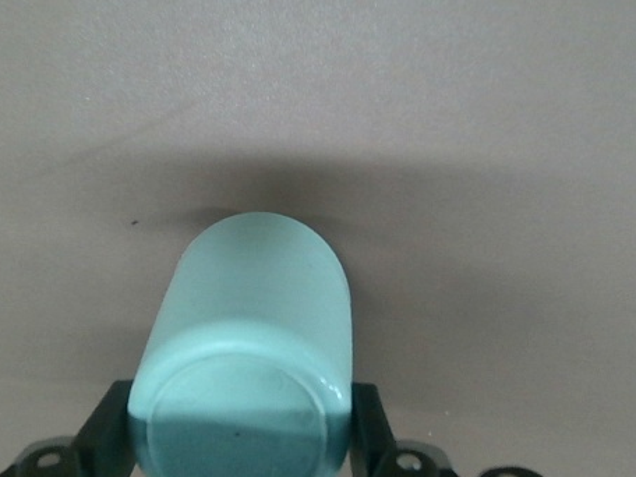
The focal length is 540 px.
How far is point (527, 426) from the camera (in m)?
0.231
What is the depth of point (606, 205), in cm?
21.2
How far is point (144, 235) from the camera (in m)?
0.219
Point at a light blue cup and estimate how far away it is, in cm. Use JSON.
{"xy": [241, 394], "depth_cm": 13.1}
